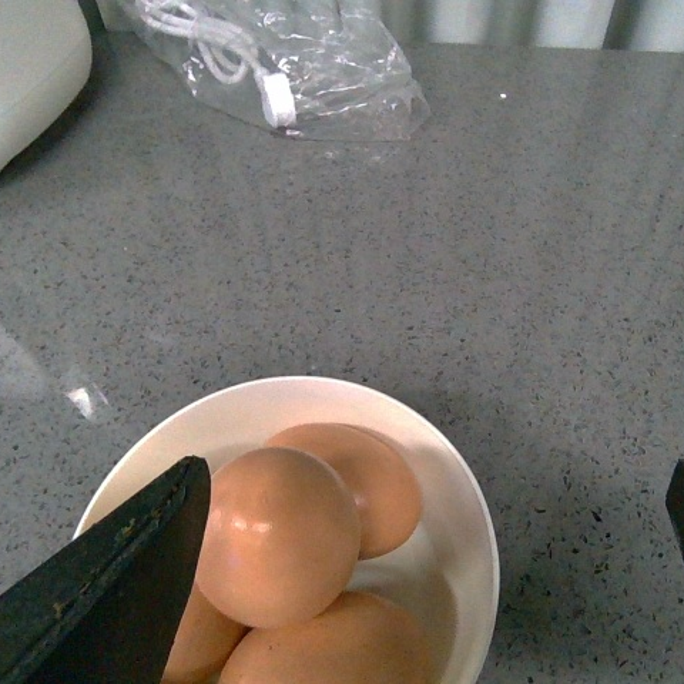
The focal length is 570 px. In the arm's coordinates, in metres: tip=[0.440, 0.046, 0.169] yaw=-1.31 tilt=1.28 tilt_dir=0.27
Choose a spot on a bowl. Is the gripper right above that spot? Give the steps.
Bowl: at (465, 499)
Where the gripper would land: (417, 620)
Error right in the picture: about 0.015 m
Error up in the picture: about 0.030 m
Picture right, in the arm's axes = (cos(yaw), sin(yaw)) = (cos(-1.31), sin(-1.31)) = (0.258, -0.966)
Picture up, in the arm's axes = (-sin(yaw), cos(yaw)) = (0.966, 0.258)
Move = error right * picture right + error up * picture up = 0.015 * (0.258, -0.966) + 0.030 * (0.966, 0.258) = (0.033, -0.007) m
New position = tip + move = (0.440, 0.046) + (0.033, -0.007) = (0.473, 0.039) m
Distance to move = sqrt(0.033^2 + (-0.007)^2) = 0.034 m
Lined up (within 0.02 m)? 0.034 >= 0.02, so no
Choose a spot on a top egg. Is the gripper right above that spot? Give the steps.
Top egg: at (278, 535)
Where the gripper would land: (417, 620)
Error right in the picture: about -0.031 m
Error up in the picture: about 0.003 m
Picture right, in the arm's axes = (cos(yaw), sin(yaw)) = (cos(-1.31), sin(-1.31)) = (0.258, -0.966)
Picture up, in the arm's axes = (-sin(yaw), cos(yaw)) = (0.966, 0.258)
Move = error right * picture right + error up * picture up = -0.031 * (0.258, -0.966) + 0.003 * (0.966, 0.258) = (-0.005, 0.031) m
New position = tip + move = (0.440, 0.046) + (-0.005, 0.031) = (0.435, 0.077) m
Distance to move = sqrt((-0.005)^2 + 0.031^2) = 0.031 m
Lined up (within 0.02 m)? 0.031 >= 0.02, so no
